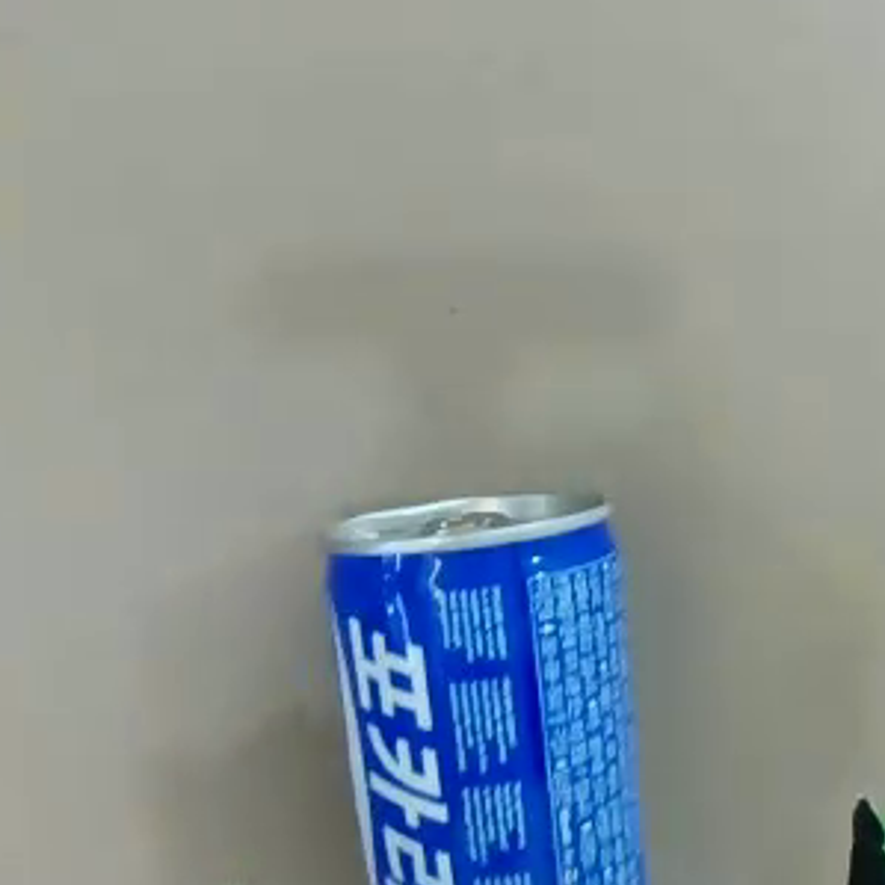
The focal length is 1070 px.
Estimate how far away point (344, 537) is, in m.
0.198
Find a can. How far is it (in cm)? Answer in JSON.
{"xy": [480, 631], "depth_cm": 16.9}
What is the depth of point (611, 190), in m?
0.211
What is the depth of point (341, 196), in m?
0.205
